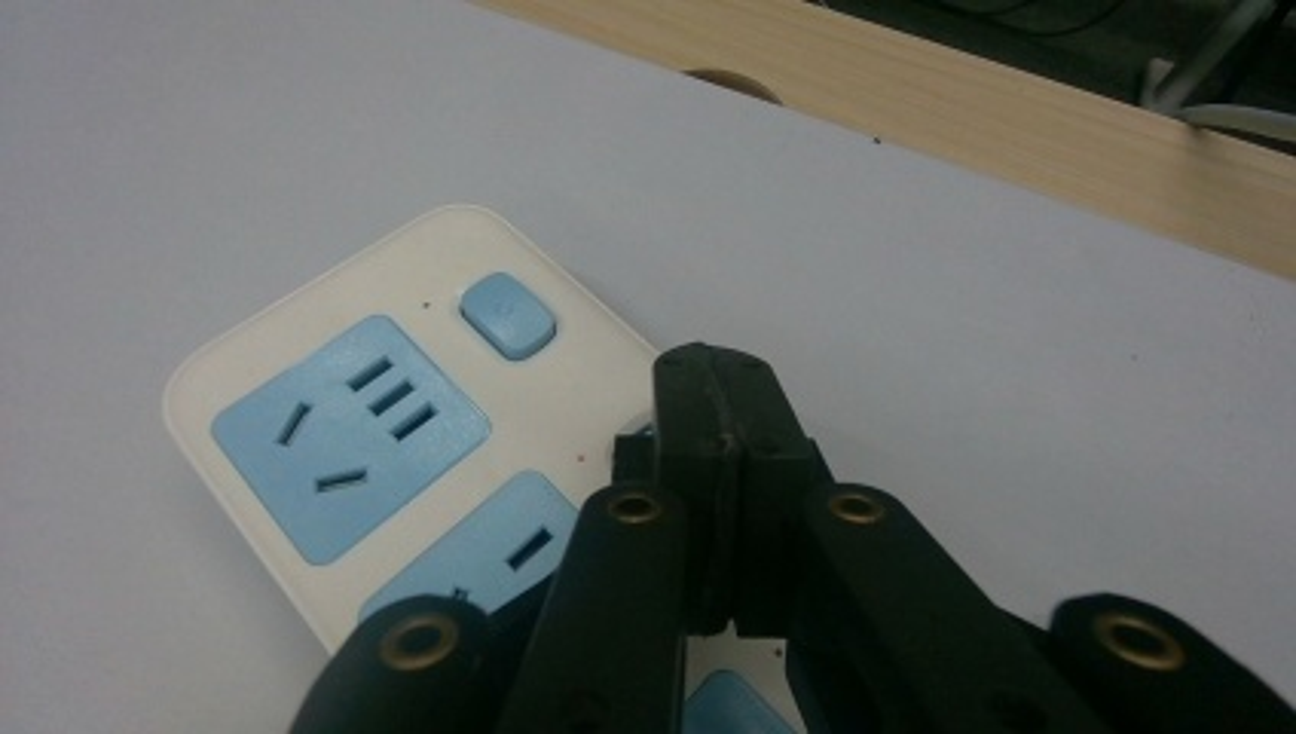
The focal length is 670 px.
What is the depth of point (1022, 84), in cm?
24.6
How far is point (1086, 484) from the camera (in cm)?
14.6
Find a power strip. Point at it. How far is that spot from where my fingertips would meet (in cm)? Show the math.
Where the fingertips would meet: pixel (699, 417), depth ≈ 11.2 cm
Power strip: pixel (398, 417), depth ≈ 11.1 cm
Ahead = object depth − fingertip depth = 11.1 − 11.2 = -0.1 cm
Right of the fingertips ≈ -5.0 cm
Down from the fingertips ≈ 0.0 cm
Straight-line distance = √(ahead² + right² + down²) = √((-0.1)² + (-5.0)² + 0.0²) = 5.0 cm
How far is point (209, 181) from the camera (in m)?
0.175
